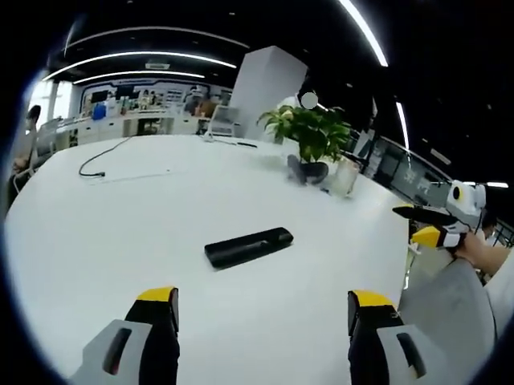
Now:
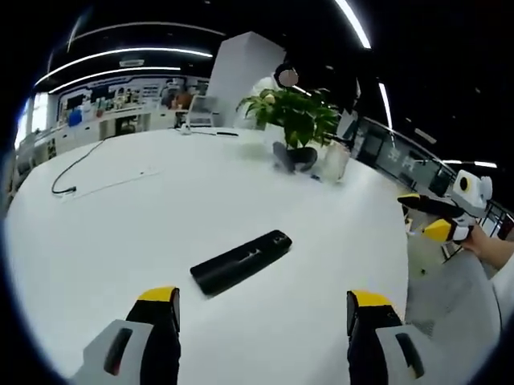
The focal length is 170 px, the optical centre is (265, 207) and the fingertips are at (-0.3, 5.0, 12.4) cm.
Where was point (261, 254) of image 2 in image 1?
[266, 244]
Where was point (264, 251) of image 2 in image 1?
[269, 242]
